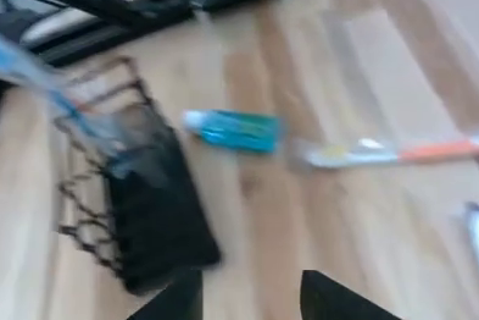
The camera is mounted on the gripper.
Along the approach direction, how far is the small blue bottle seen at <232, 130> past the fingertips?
Roughly 26 centimeters.
